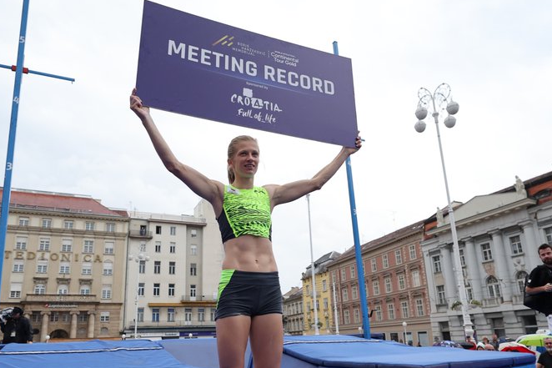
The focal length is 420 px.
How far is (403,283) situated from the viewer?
1718 inches

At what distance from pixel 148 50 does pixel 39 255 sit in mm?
44659

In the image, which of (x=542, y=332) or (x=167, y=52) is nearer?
(x=167, y=52)

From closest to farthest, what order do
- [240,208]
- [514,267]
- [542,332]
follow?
[240,208]
[542,332]
[514,267]

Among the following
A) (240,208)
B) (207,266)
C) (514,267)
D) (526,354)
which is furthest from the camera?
(207,266)

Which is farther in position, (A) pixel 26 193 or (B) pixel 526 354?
(A) pixel 26 193

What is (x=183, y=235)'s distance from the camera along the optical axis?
165 feet

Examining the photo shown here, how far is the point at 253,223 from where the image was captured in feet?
8.92

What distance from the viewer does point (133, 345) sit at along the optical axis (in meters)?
6.25

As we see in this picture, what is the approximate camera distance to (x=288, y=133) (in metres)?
6.11

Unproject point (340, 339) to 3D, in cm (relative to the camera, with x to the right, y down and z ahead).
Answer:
(125, 300, 791)

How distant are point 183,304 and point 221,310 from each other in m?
46.5

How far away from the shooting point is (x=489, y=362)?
15.9 ft

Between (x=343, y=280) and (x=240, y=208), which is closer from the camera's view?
(x=240, y=208)

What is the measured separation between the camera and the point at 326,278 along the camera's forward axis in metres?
57.1

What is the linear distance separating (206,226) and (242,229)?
4938 centimetres

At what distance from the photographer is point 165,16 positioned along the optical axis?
5357 millimetres

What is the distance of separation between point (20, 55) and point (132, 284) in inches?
1671

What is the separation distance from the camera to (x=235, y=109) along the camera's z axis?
18.6 ft

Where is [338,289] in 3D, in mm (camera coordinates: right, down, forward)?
(7871, 13453, 52768)

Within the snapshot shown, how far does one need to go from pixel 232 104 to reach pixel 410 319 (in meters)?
41.1

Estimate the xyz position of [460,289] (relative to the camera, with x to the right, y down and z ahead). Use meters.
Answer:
(7.42, 4.27, 16.82)

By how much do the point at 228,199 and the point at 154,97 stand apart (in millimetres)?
2707
